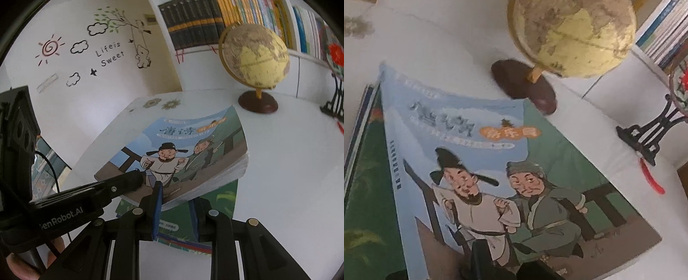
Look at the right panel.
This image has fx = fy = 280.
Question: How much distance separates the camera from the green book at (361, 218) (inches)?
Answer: 5.5

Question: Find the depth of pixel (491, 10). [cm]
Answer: 48.9

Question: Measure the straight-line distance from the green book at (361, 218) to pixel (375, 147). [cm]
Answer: 5.7

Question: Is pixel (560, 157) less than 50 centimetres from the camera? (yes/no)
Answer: Yes.

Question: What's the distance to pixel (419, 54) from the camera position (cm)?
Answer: 39.5

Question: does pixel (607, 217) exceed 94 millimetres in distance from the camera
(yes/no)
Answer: Yes.

